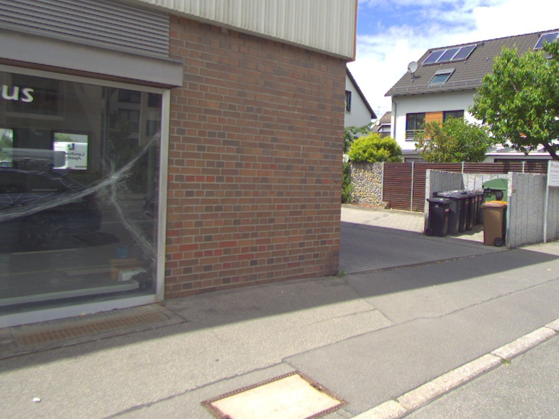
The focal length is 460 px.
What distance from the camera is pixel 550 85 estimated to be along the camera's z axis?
42.4ft

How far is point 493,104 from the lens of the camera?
14377 mm

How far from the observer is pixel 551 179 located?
33.6 ft

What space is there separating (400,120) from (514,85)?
15.5 m

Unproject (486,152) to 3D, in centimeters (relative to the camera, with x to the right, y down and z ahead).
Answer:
(1112, -282, 2276)

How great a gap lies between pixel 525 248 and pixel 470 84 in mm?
19404

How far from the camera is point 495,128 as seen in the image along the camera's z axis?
16.2 metres

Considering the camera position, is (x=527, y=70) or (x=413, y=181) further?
(x=413, y=181)

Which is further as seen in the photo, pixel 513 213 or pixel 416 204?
pixel 416 204

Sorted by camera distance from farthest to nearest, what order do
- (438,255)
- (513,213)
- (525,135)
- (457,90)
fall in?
(457,90)
(525,135)
(513,213)
(438,255)

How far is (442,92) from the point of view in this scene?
27.5 meters

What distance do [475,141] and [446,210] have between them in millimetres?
12277

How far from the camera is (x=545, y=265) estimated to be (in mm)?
7760

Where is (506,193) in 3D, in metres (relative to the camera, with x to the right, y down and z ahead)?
(5.60, -0.36, 10.52)

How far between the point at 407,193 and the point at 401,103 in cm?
1409

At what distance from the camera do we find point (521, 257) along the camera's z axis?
8.37 meters

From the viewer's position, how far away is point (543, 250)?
9090 millimetres

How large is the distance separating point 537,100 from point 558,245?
17.1 feet

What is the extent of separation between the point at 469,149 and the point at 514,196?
11921mm

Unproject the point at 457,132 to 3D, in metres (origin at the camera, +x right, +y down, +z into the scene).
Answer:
(7.30, -2.92, 17.36)

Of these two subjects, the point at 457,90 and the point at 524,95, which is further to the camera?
the point at 457,90

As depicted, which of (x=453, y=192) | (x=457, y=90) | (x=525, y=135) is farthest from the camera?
(x=457, y=90)

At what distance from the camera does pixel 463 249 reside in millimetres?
8930
